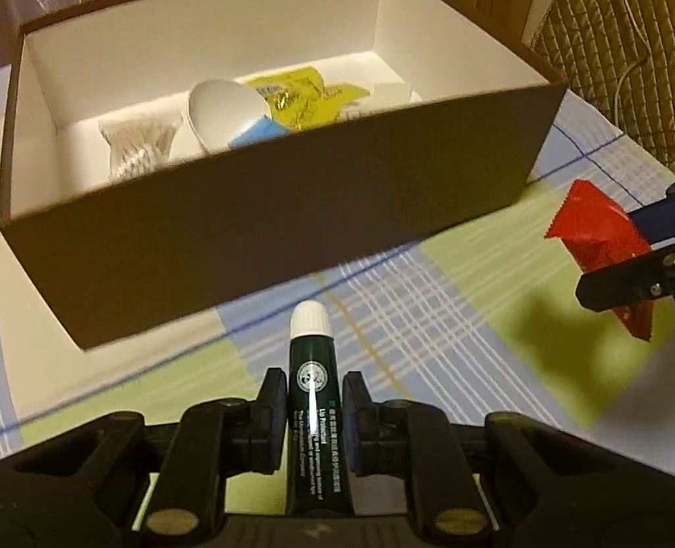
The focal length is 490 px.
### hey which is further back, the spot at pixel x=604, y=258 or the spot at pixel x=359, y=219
spot at pixel x=359, y=219

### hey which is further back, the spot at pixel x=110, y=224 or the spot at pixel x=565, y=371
spot at pixel x=565, y=371

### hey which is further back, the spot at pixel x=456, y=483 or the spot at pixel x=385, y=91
spot at pixel x=385, y=91

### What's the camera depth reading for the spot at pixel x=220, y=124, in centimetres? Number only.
37.5

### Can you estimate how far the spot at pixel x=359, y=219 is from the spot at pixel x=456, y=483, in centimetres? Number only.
23.8

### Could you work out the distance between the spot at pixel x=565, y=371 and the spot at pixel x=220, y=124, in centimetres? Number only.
31.6

